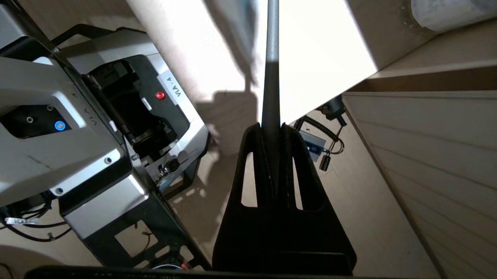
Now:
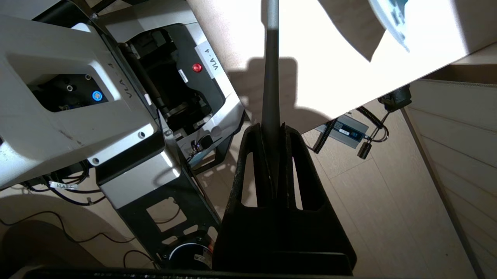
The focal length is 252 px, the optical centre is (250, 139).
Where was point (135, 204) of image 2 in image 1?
[102, 231]
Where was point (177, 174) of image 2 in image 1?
[146, 196]
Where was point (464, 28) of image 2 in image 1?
[372, 51]
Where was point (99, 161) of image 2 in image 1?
[63, 191]
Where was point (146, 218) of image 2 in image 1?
[114, 245]
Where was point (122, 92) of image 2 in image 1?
[87, 119]
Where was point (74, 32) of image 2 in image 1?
[36, 65]
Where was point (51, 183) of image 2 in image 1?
[8, 219]
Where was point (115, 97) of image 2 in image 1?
[80, 125]
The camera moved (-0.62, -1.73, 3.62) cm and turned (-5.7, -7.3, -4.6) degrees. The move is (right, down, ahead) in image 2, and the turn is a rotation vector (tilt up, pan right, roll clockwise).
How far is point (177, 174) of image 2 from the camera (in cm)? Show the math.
Match in image 1: (146, 196)
Lens distortion: small
Corrected for the turn = (146, 196) rotated by (5.7, 7.3, 4.6) degrees = (180, 162)
Shift in y = 162 - 174 = -12 px
Pixels from centre = 162 - 139 = 23 px
Depth = (focal length × move down - pixels from centre × move ahead) / shift = (252 × (-1.73) - 23 × 3.62) / (-12) = (-435.96 - 83.26) / (-12) = -519.22 / (-12) = 43.3 cm
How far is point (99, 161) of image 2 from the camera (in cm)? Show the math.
Match in image 1: (63, 191)
Lens distortion: small
Corrected for the turn = (63, 191) rotated by (5.7, 7.3, 4.6) degrees = (108, 150)
Shift in y = 150 - 161 = -11 px
Pixels from centre = 150 - 139 = 11 px
Depth = (focal length × move down - pixels from centre × move ahead) / shift = (252 × (-1.73) - 11 × 3.62) / (-11) = (-435.96 - 39.82) / (-11) = -475.78 / (-11) = 43.3 cm
